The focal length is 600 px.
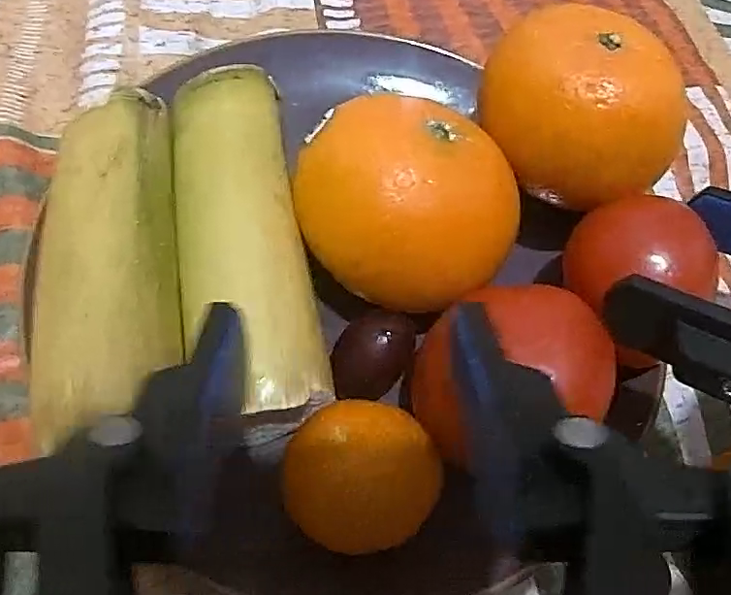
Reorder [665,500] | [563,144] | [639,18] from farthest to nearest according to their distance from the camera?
[639,18], [563,144], [665,500]

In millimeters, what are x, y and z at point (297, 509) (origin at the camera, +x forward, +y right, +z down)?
(127, -15, 48)

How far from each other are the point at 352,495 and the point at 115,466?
0.061 meters

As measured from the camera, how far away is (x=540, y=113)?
15.1 cm

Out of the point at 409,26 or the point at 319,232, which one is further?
the point at 409,26

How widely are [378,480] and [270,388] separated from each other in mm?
31

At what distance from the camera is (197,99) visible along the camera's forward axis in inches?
6.48

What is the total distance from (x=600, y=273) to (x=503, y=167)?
0.128ft

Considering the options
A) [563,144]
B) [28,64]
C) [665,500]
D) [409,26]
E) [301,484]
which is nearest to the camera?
[665,500]

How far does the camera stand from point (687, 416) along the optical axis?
169mm

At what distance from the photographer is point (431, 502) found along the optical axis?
134mm

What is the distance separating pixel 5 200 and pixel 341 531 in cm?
14.2

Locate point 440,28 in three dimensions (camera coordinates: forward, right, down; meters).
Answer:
(0.224, 0.031, -0.108)

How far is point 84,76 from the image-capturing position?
7.42 inches

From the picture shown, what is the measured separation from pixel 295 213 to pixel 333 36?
0.088 m

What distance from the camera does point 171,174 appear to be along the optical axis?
0.512 ft

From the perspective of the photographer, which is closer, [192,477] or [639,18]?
[192,477]

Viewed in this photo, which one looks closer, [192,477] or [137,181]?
[192,477]

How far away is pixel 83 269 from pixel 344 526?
0.080 meters

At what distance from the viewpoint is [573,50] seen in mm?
148

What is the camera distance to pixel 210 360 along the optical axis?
0.338 ft

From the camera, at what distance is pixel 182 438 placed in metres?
0.085

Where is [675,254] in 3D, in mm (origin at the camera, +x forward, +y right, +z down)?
(138, 79, -8)
